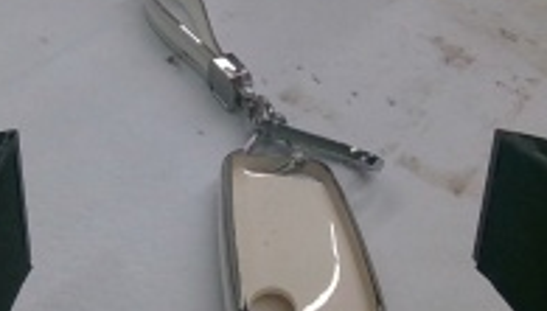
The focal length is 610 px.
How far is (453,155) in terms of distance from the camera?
22.2cm

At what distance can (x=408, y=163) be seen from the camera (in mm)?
218

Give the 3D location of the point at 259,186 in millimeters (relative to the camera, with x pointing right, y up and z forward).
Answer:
(-5, -10, 188)

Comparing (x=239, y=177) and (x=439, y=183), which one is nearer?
(x=239, y=177)

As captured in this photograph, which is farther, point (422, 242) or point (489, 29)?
point (489, 29)

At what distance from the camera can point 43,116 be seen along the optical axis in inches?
8.63

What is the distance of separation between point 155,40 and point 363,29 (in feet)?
0.30

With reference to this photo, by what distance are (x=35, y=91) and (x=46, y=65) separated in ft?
0.05

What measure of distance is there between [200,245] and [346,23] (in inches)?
5.23

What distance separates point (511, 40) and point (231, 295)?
180mm

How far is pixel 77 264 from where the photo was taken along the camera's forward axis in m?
0.18

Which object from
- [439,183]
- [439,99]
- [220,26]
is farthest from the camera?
[220,26]

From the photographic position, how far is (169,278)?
0.582 ft

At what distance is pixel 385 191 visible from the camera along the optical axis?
0.683 feet

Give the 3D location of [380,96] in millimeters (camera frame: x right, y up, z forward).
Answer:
(40, 23, 241)

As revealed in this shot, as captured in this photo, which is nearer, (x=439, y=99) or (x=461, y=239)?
(x=461, y=239)

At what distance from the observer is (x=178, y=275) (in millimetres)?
178

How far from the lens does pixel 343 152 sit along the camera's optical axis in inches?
7.74

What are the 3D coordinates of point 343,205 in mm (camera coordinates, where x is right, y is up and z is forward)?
(20, -15, 185)

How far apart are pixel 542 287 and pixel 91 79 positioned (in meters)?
0.19

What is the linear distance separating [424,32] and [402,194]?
96mm

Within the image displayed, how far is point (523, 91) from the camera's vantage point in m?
0.25

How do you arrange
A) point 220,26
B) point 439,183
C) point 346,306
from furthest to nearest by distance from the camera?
point 220,26 → point 439,183 → point 346,306
